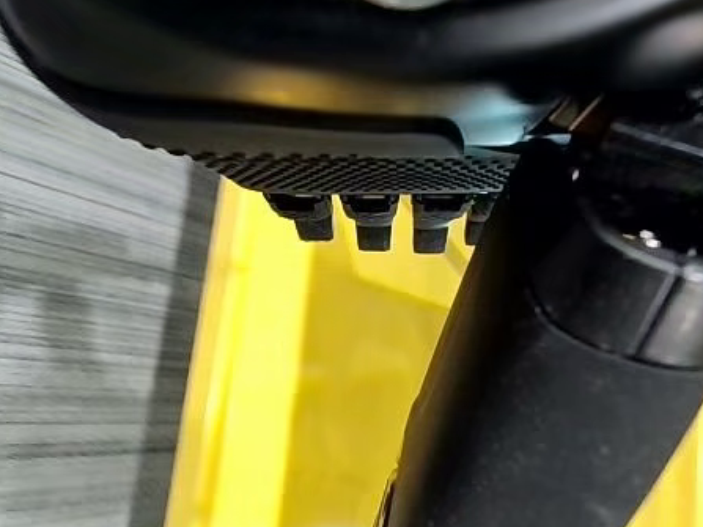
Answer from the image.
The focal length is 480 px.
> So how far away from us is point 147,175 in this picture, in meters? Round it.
0.62 m
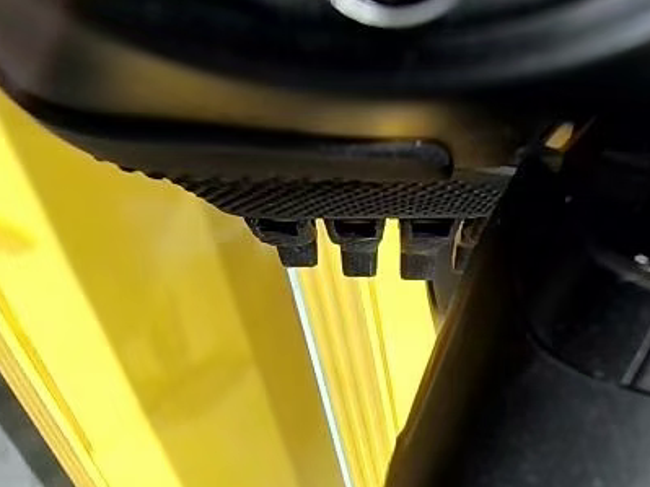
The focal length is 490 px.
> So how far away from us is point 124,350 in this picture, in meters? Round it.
0.60 m
